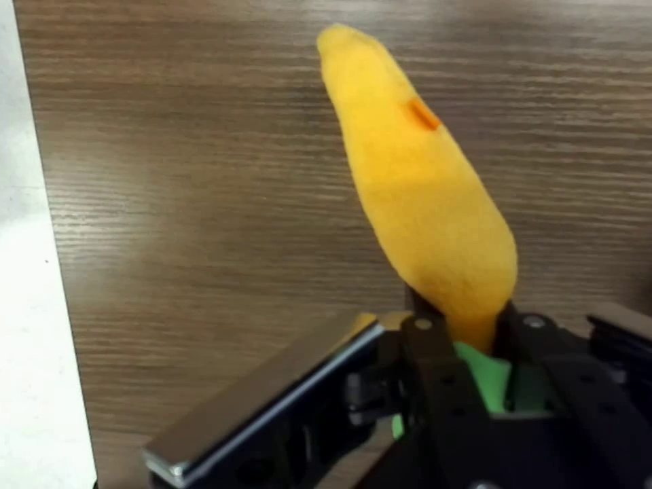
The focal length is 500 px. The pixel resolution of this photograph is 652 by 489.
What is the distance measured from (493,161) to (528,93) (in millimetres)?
29

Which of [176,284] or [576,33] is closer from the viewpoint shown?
[576,33]

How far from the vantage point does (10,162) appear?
3.523ft

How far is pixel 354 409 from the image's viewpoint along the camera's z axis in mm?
121

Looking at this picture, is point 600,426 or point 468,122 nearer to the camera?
point 600,426

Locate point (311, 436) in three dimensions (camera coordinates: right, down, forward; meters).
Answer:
(-0.003, 0.039, 0.101)

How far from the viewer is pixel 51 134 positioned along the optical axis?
237mm

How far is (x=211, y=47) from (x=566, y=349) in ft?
0.58

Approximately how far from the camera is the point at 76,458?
1.32m

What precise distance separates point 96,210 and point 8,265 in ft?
3.61

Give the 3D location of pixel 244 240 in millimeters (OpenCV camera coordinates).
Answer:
(-37, -2, 235)

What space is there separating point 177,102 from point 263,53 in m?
0.04

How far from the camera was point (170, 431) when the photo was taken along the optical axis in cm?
9.3

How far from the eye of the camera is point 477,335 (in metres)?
0.14

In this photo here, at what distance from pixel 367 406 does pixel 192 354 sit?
16.1 cm

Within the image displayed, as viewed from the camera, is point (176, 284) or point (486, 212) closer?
point (486, 212)

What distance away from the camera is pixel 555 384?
0.300 feet

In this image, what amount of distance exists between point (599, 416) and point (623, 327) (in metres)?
0.04

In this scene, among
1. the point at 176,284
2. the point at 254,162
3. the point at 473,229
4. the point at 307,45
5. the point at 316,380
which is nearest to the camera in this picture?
the point at 316,380

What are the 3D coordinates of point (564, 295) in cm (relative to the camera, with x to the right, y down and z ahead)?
(10.6, 2.3, 21.3)

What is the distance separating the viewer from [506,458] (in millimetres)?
74

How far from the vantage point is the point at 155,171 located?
23.2 cm

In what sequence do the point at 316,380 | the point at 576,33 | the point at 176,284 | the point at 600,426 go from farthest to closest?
the point at 176,284, the point at 576,33, the point at 316,380, the point at 600,426
